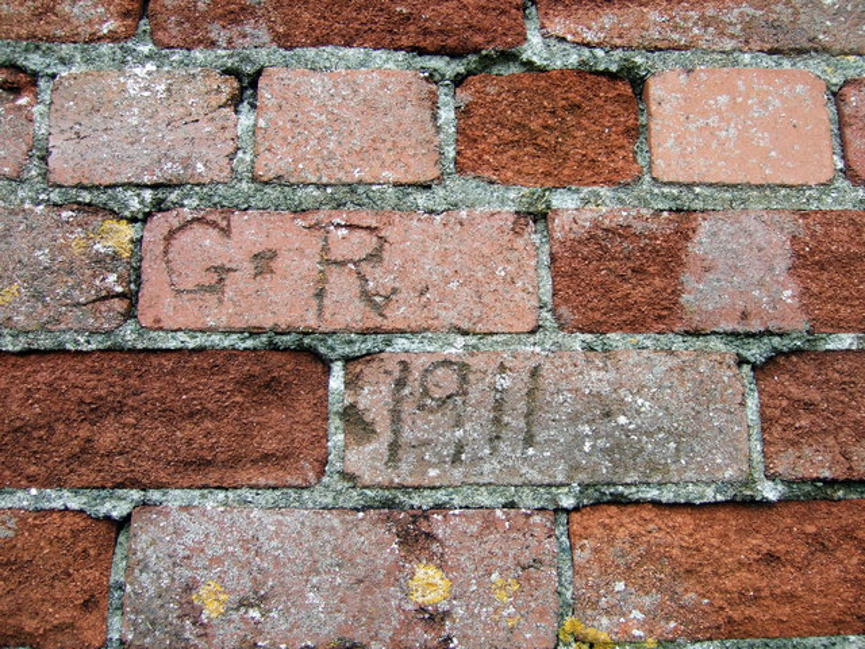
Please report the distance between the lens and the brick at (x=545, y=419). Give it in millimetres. around 526 millimetres
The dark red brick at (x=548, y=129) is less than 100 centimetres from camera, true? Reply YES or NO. YES
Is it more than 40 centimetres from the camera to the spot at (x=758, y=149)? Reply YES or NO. YES
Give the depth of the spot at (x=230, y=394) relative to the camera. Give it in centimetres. around 52.9 centimetres
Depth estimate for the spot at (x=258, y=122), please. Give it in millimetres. around 548 millimetres
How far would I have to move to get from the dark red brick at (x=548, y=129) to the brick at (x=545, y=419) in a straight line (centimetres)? around 17.0 centimetres
